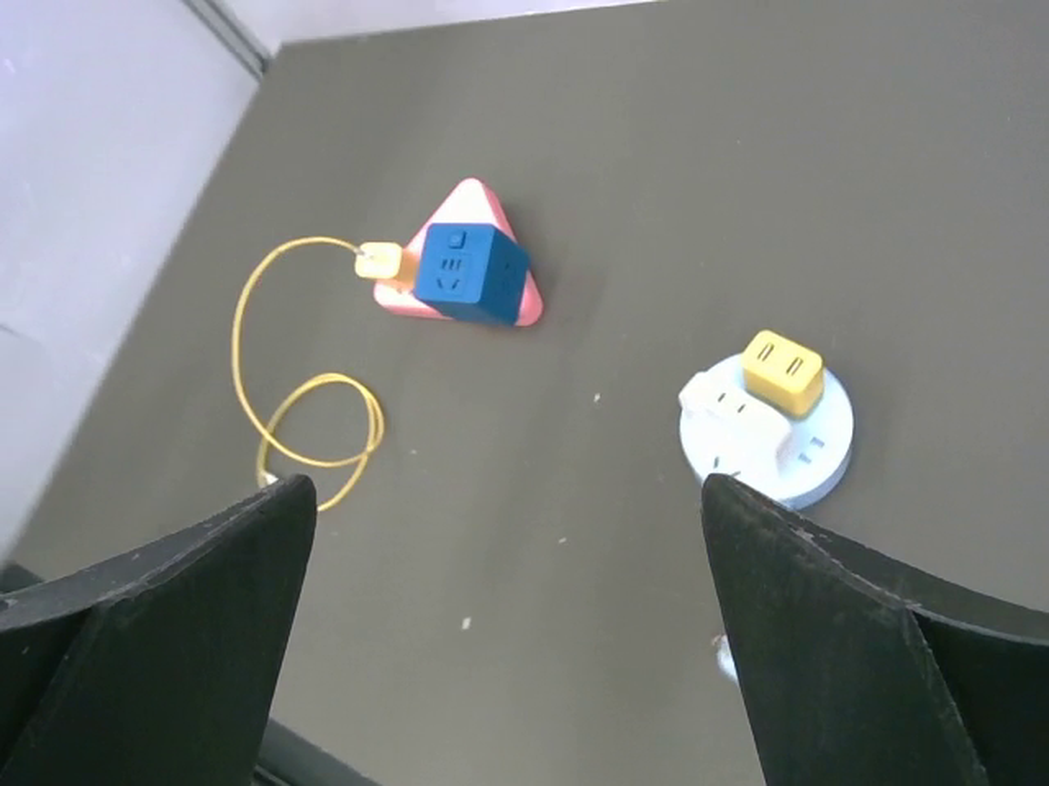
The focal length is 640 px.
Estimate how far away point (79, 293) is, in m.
0.75
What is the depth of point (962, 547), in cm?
35.3
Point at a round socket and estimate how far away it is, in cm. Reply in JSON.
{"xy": [787, 457], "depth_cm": 36.6}
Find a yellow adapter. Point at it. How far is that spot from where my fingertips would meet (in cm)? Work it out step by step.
Where the fingertips would meet: pixel (508, 485), depth ≈ 14.9 cm
Yellow adapter: pixel (784, 370), depth ≈ 35.2 cm
Ahead = object depth − fingertip depth = 35.2 − 14.9 = 20.3 cm
Right of the fingertips ≈ 14.6 cm
Down from the fingertips ≈ -3.5 cm
Straight-line distance = √(ahead² + right² + down²) = √(20.3² + 14.6² + (-3.5)²) = 25.2 cm
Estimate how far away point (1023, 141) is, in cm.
42.3
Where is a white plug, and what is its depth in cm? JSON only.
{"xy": [730, 406], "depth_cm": 34.3}
